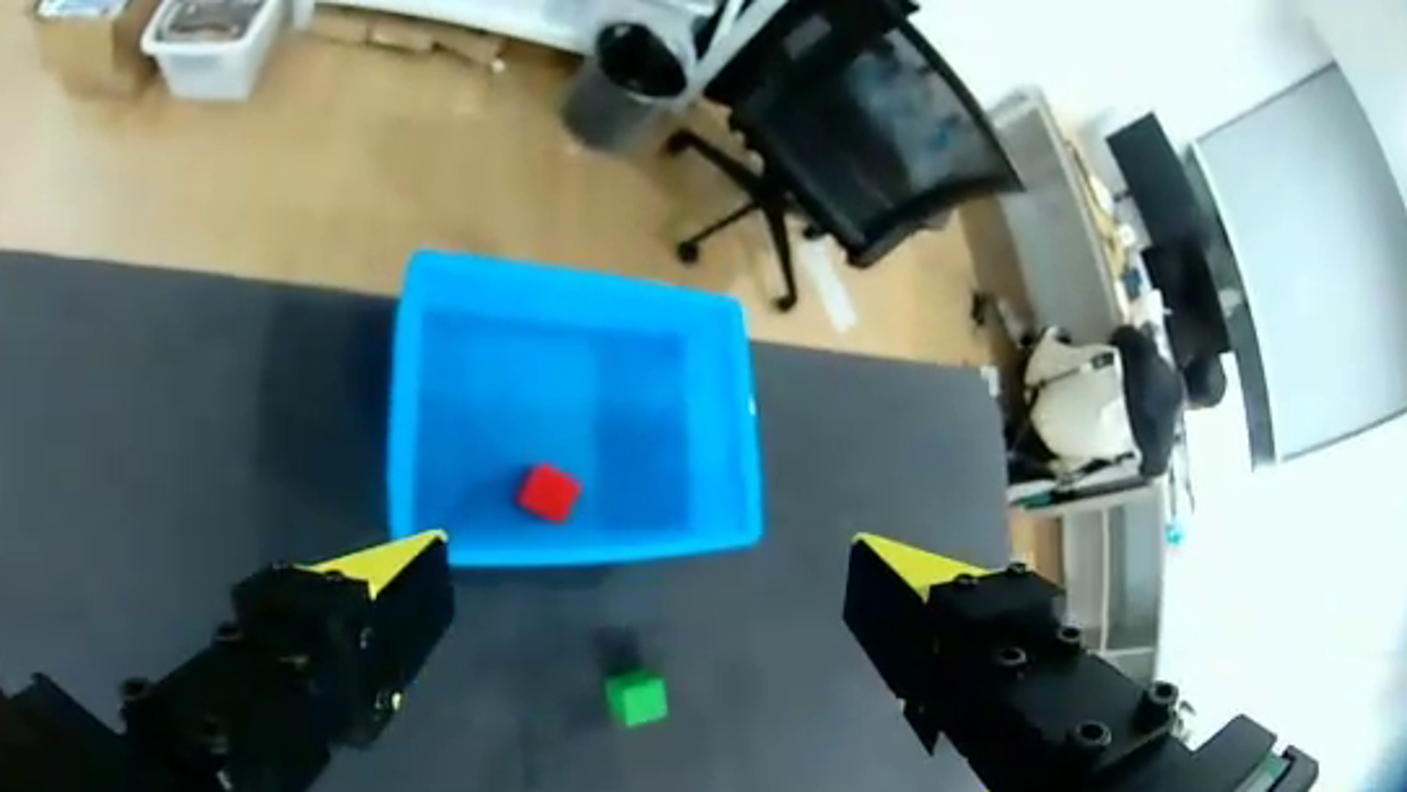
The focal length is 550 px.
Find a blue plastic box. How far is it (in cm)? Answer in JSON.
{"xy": [611, 380], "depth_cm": 39.7}
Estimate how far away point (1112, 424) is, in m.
1.302
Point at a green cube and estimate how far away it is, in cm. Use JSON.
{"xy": [634, 692], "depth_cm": 30.8}
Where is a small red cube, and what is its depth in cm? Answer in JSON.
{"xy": [549, 494], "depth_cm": 32.1}
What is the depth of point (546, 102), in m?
1.355
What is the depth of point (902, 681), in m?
0.073
